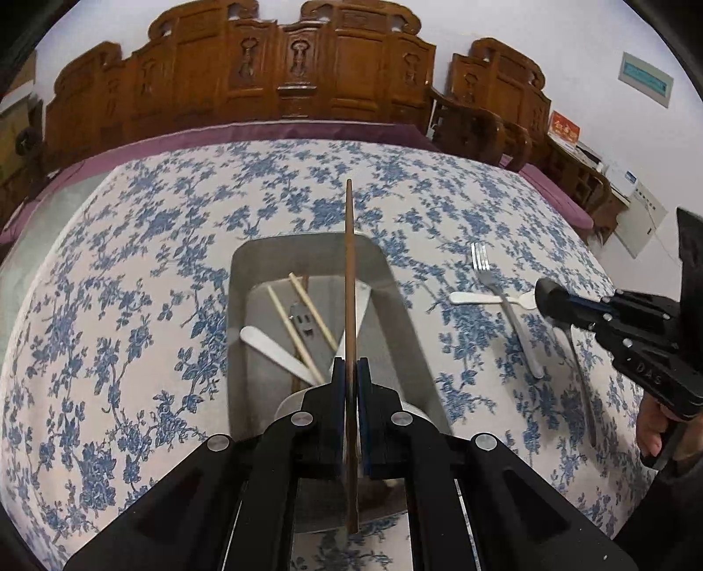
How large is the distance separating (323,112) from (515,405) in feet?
3.88

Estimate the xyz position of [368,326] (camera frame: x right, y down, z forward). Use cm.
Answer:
(1.6, 2.4, 23.5)

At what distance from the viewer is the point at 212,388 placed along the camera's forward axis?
0.593ft

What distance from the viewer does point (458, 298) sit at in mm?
269

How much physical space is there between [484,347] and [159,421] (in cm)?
29.5

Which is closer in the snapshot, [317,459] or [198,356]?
[317,459]

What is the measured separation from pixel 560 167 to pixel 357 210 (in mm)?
1467

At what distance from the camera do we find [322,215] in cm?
32.7

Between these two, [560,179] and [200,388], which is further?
[560,179]

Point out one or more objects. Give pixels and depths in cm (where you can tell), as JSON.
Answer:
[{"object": "thin metal handle", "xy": [580, 374]}, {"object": "white plastic spoon", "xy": [281, 356], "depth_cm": 18.7}, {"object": "grey tray", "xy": [396, 299], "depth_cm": 20.4}, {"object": "long brown chopstick", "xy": [349, 272], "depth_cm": 15.1}]

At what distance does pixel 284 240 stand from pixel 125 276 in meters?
0.20

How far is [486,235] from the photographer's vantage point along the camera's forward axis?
1.188 ft

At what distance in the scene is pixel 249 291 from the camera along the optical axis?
0.773ft

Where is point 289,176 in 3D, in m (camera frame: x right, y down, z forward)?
(-0.096, -0.192, 0.385)

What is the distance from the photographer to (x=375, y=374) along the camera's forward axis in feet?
0.69

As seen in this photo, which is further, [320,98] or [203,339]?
[320,98]

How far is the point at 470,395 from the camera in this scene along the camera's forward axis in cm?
20.6

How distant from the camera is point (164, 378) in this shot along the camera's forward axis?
175mm
